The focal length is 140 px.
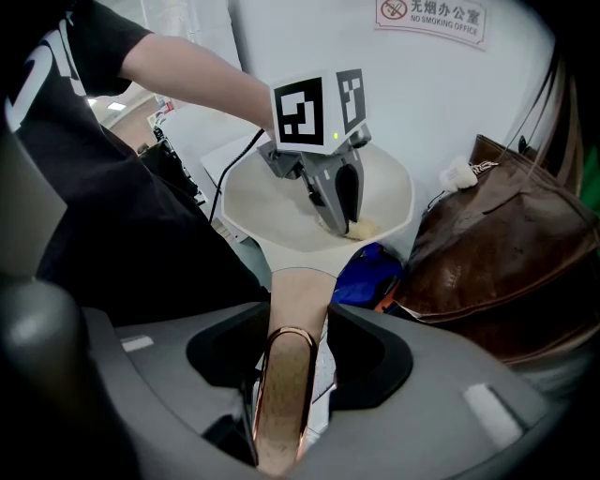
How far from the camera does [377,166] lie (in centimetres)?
25.1

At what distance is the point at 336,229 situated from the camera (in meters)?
0.194

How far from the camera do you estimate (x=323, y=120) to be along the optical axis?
83mm

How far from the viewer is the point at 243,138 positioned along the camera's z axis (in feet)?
1.884

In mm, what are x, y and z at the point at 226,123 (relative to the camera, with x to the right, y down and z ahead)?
(-353, -528, 516)

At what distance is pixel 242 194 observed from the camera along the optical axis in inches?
8.90

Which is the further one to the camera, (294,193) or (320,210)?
(294,193)

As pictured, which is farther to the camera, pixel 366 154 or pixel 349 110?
pixel 366 154

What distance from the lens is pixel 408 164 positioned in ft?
1.077

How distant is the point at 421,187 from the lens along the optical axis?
1.085ft

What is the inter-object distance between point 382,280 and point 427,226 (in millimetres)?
297

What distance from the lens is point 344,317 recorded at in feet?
0.225

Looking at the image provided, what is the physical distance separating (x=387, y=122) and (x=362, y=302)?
1.942ft

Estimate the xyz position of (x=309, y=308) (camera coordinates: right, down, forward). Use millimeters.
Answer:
(6, 52, 93)

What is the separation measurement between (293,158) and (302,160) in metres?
0.012

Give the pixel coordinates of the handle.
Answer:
(281, 399)

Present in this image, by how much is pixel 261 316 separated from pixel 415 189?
0.496 metres

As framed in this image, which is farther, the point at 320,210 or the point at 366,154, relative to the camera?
the point at 366,154
